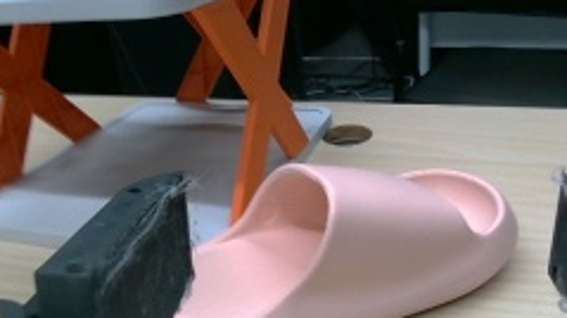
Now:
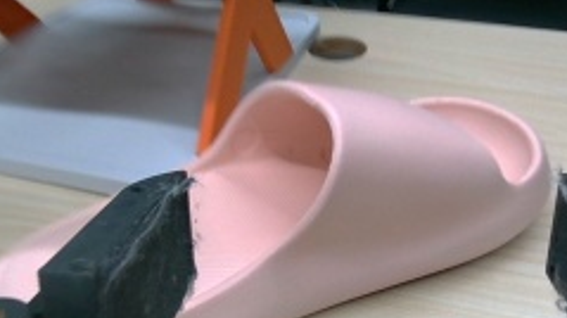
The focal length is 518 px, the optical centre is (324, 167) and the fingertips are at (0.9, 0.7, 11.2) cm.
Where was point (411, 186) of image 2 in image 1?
[393, 239]
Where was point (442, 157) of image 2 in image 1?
[417, 215]
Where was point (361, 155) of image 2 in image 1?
[350, 217]
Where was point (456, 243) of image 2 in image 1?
[437, 284]
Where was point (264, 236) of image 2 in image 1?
[280, 284]
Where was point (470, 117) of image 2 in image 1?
[447, 184]
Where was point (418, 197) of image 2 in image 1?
[399, 247]
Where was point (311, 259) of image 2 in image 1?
[318, 300]
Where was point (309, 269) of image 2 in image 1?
[317, 308]
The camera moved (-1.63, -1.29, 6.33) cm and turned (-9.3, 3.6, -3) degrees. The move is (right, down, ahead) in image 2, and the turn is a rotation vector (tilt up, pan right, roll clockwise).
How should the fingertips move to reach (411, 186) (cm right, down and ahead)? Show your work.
Match in image 1: (393, 239)
Lens distortion: small
Corrected for the turn = (393, 239) rotated by (9.3, -3.6, 3) degrees = (358, 157)
Shift in x = 358 − 411 = -53 px
Pixels from centre = 358 − 324 = 34 px
Depth = (focal length × move right − pixels from centre × move ahead) ÷ shift = (518 × (-1.63) − 34 × 6.33) ÷ (-53) = (-844.34 − 215.22) ÷ (-53) = -1059.56 ÷ (-53) = 20.0 cm
Right of the camera = (x − centre x) × depth ÷ focal length = (411 − 324) × 20.0 ÷ 518 = 3.4 cm
Down from the camera = (y − centre y) × depth ÷ focal length = (186 − 167) × 20.0 ÷ 518 = 0.7 cm
From the fingertips = (right, down, depth) − fingertips = (3.4, 0.7, 20.0) − (0.9, 0.7, 11.2) = (2.5, 0.0, 8.8) cm
Is that point where the fingertips would close? no
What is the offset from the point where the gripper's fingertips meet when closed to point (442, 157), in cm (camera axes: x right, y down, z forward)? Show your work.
Match in image 1: (417, 215)
Lens distortion: small
Corrected for the turn = (417, 215) rotated by (9.3, -3.6, 3) degrees = (383, 135)
Shift in x = 383 − 442 = -59 px
Pixels from centre = 383 − 324 = 59 px
Depth = (focal length × move right − pixels from centre × move ahead) ÷ shift = (518 × (-1.63) − 59 × 6.33) ÷ (-59) = (-844.34 − 373.47) ÷ (-59) = -1217.81 ÷ (-59) = 20.6 cm
Right of the camera = (x − centre x) × depth ÷ focal length = (442 − 324) × 20.6 ÷ 518 = 4.7 cm
Down from the camera = (y − centre y) × depth ÷ focal length = (157 − 167) × 20.6 ÷ 518 = -0.4 cm
From the fingertips = (right, down, depth) − fingertips = (4.7, -0.4, 20.6) − (0.9, 0.7, 11.2) = (3.8, -1.1, 9.4) cm
Is that point where the fingertips would close? no
